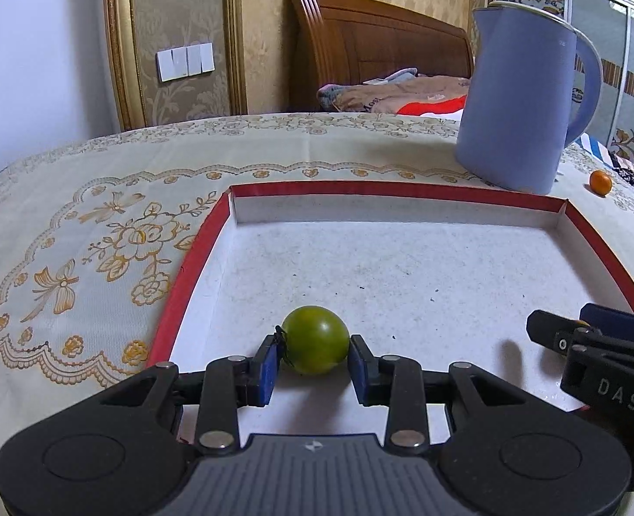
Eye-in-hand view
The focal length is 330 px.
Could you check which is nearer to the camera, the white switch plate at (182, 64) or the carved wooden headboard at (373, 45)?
The white switch plate, by the look of it.
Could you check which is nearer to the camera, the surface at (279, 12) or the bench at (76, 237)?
The bench at (76, 237), by the look of it.
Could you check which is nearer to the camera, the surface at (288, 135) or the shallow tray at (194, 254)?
The shallow tray at (194, 254), by the look of it.
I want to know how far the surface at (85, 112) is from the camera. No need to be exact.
The camera is 0.66 metres from the surface at (85, 112).
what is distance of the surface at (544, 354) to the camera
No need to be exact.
The camera is 0.16 metres from the surface at (544, 354).
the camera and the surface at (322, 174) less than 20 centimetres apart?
no
